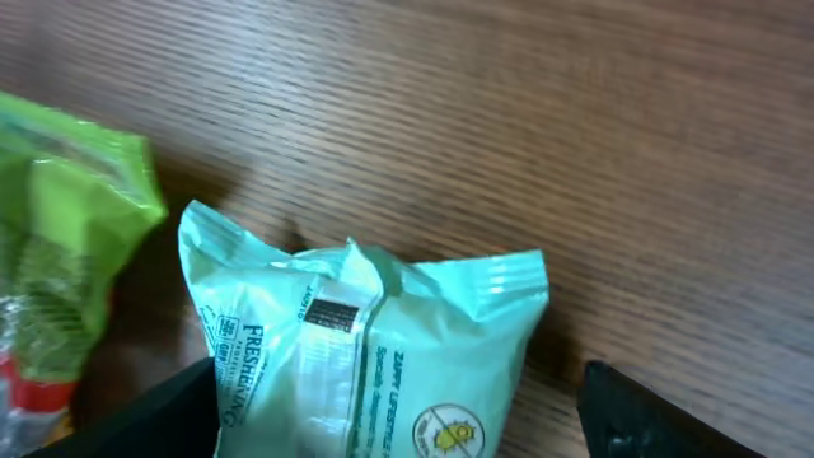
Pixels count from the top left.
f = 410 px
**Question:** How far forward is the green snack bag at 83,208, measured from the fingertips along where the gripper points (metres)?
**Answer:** About 0.022 metres

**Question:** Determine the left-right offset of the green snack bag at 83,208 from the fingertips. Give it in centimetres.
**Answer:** 8.0 centimetres to the left

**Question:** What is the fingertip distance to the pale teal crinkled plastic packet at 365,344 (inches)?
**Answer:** About 1.1 inches

